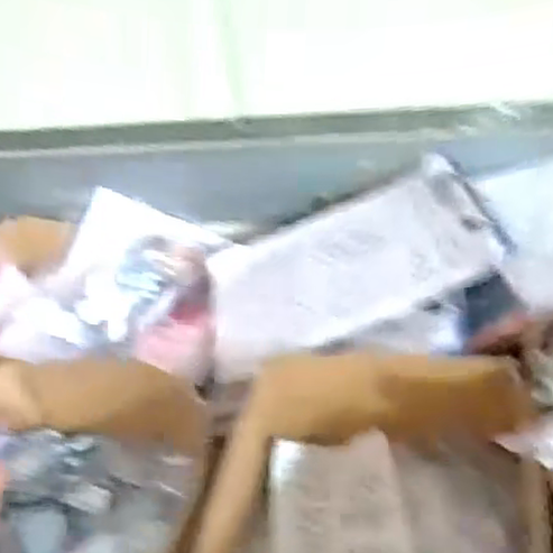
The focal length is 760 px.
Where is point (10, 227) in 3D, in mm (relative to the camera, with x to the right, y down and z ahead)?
(-352, -61, 1035)

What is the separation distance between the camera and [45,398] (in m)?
0.76

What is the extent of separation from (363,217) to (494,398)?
0.892 feet

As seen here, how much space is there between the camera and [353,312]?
0.74 meters

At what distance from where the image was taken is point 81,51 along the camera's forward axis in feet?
4.03

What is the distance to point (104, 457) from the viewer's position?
2.485ft

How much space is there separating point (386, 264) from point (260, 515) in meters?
0.28

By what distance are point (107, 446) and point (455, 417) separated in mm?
352

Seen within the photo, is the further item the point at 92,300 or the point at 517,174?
the point at 92,300

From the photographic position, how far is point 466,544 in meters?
0.63

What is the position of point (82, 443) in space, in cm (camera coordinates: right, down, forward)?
(-19.9, 17.2, 76.3)

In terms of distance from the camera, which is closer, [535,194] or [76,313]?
[535,194]

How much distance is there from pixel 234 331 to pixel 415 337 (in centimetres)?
20.1

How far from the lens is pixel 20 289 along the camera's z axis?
980 mm

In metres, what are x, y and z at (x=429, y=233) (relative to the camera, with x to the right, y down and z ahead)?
(0.153, -0.040, 0.771)

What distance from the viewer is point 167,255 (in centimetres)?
97.3

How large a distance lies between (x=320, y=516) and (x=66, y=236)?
0.57m

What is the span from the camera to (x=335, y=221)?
873 millimetres

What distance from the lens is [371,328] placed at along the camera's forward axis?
0.72 metres

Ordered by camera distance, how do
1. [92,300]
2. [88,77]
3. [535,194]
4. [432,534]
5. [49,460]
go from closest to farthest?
1. [432,534]
2. [49,460]
3. [535,194]
4. [92,300]
5. [88,77]

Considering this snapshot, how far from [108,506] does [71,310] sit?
33.8 centimetres

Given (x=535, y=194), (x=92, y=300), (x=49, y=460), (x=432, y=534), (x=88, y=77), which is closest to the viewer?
(x=432, y=534)

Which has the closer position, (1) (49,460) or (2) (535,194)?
(1) (49,460)
